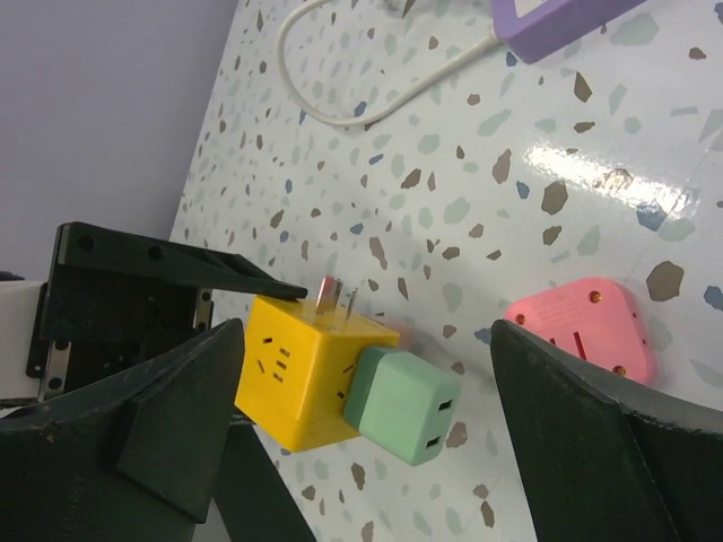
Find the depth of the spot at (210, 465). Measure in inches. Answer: 4.7 in
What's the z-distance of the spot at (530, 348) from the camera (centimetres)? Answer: 11.5 cm
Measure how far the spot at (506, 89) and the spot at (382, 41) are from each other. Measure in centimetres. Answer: 14.1 cm
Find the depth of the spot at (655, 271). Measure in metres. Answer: 0.206 m
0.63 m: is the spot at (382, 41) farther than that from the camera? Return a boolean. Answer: false
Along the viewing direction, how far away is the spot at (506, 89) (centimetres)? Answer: 27.3 cm
